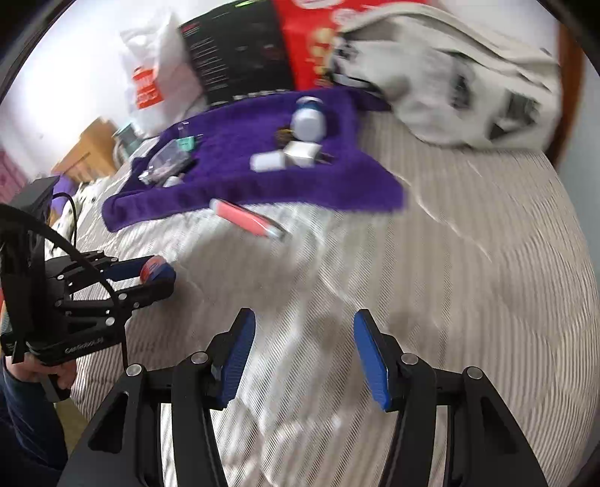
**What's the camera's distance to the spot at pixel (442,265)?
1: 16 centimeters
2: 31 centimeters
3: 8 centimeters
4: 62 centimeters**
1

**What's the camera's distance to the spot at pixel (281,377)?
1: 14 centimeters
2: 3 centimeters
3: 7 centimeters
4: 2 centimeters**
1

**What's the camera's distance to the spot at pixel (453,142)?
1: 21 centimeters
2: 15 centimeters**
1

**What's the camera's distance to the spot at pixel (176,77)?
1: 31 centimeters
2: 14 centimeters
3: 7 centimeters
4: 67 centimeters**
1

